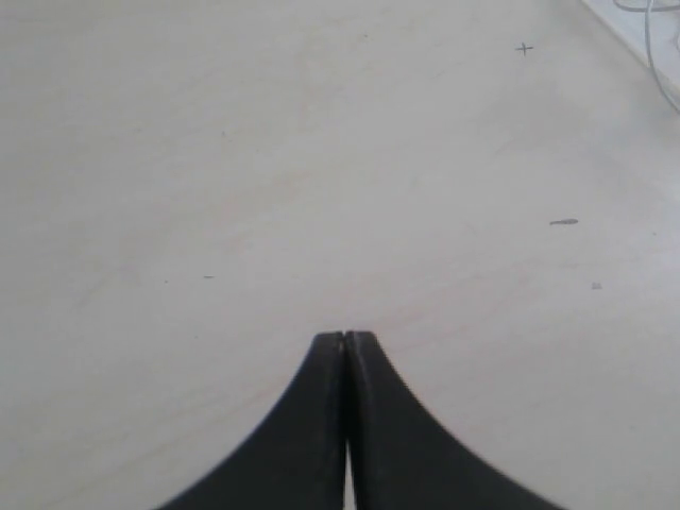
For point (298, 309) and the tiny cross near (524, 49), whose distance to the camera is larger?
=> tiny cross near (524, 49)
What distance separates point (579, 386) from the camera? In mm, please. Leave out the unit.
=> 220
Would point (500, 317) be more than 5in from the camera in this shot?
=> yes
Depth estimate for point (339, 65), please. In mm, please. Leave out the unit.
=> 286
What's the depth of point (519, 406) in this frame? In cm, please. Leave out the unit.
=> 21.5
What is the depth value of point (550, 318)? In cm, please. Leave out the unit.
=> 23.2
